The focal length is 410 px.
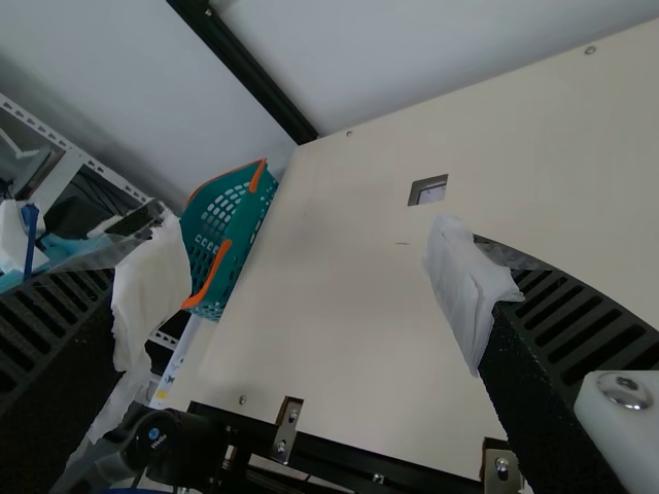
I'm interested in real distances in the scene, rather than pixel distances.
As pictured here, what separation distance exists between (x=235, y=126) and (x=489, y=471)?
0.924m

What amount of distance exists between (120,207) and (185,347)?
2.073ft

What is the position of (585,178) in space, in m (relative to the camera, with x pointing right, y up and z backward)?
(0.303, 0.081, -0.476)

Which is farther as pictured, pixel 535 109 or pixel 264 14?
pixel 264 14

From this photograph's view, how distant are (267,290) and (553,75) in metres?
0.574

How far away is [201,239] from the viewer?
40.34 inches

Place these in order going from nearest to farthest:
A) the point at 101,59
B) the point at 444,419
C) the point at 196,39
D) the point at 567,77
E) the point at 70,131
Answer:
1. the point at 444,419
2. the point at 567,77
3. the point at 196,39
4. the point at 101,59
5. the point at 70,131

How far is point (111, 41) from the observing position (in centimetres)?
91.2

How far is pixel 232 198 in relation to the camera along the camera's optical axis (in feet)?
3.548

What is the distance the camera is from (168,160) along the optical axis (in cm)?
126.4

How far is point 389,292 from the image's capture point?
563 mm

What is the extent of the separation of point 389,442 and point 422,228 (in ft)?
0.950

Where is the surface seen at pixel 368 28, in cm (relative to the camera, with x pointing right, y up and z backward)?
(6.7, 38.6, -71.0)

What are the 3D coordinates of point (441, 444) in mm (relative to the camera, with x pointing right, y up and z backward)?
(115, -204, -415)

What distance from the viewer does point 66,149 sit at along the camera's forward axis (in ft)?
3.839

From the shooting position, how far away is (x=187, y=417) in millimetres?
588

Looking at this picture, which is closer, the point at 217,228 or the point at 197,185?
the point at 217,228

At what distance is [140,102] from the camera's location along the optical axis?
106.6 centimetres

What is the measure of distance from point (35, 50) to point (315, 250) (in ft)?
3.069

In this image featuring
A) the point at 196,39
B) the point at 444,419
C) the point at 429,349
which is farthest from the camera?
the point at 196,39

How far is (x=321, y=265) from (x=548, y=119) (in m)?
0.399

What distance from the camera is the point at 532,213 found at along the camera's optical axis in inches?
19.43

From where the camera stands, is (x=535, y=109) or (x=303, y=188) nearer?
(x=535, y=109)
